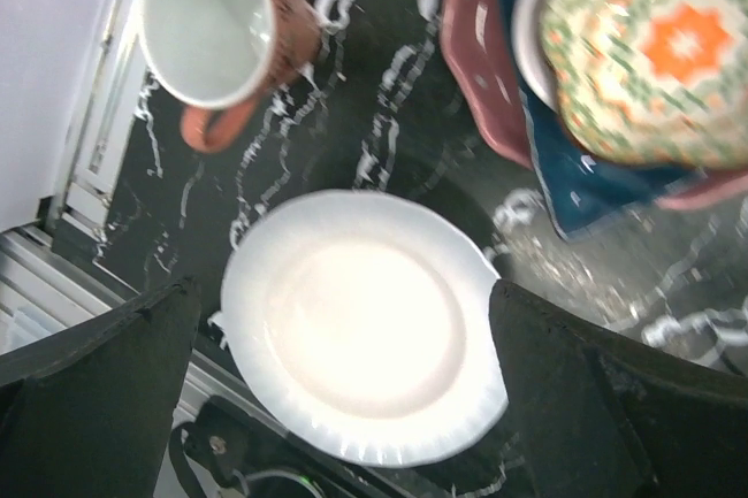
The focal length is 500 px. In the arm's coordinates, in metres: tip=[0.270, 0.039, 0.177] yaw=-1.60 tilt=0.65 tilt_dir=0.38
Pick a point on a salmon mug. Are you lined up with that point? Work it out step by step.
Salmon mug: at (198, 31)
Spot straight below the gripper: (411, 203)
Gap right in the picture ≈ -0.098 m
Gap up in the picture ≈ 0.083 m
Picture right, in the arm's axes = (cos(yaw), sin(yaw)) = (cos(-1.60), sin(-1.60)) = (-0.029, -1.000)
Picture up, in the arm's axes = (-sin(yaw), cos(yaw)) = (1.000, -0.029)
Move = gap right * picture right + gap up * picture up = -0.098 * (-0.029, -1.000) + 0.083 * (1.000, -0.029) = (0.086, 0.096) m
Goal = tip + move = (0.270, 0.039) + (0.086, 0.096) = (0.356, 0.135) m
Length of the move = sqrt(0.086^2 + 0.096^2) = 0.129 m
Lined up (within 0.02 m)? 0.129 >= 0.02, so no
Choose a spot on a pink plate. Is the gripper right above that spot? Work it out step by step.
Pink plate: at (475, 51)
Spot straight below the gripper: (411, 203)
Gap right in the picture ≈ 0.027 m
Gap up in the picture ≈ 0.076 m
Picture right, in the arm's axes = (cos(yaw), sin(yaw)) = (cos(-1.60), sin(-1.60)) = (-0.029, -1.000)
Picture up, in the arm's axes = (-sin(yaw), cos(yaw)) = (1.000, -0.029)
Move = gap right * picture right + gap up * picture up = 0.027 * (-0.029, -1.000) + 0.076 * (1.000, -0.029) = (0.075, -0.029) m
Goal = tip + move = (0.270, 0.039) + (0.075, -0.029) = (0.345, 0.010) m
Length of the move = sqrt(0.075^2 + (-0.029)^2) = 0.080 m
Lined up (within 0.02 m)? 0.080 >= 0.02, so no
